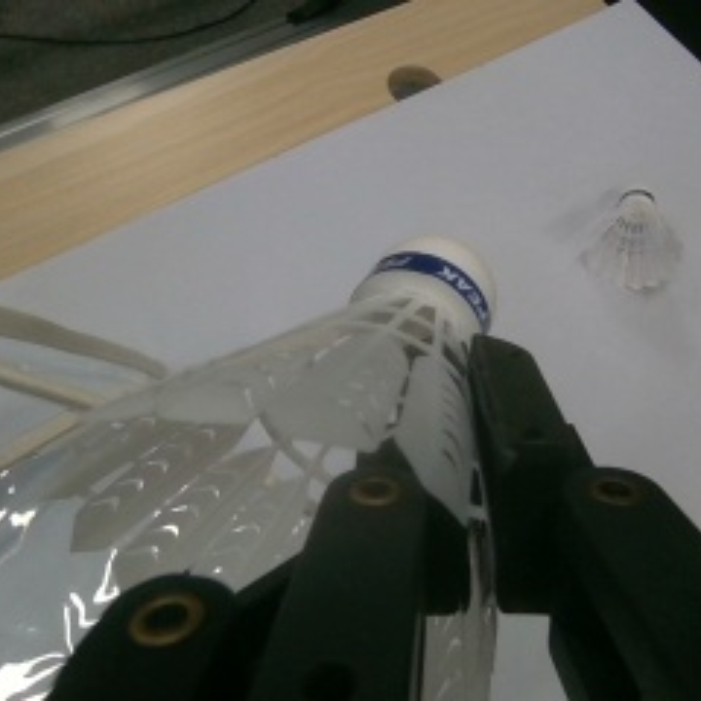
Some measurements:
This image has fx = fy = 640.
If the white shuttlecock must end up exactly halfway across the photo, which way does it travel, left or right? left
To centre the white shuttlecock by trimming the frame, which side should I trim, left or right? left
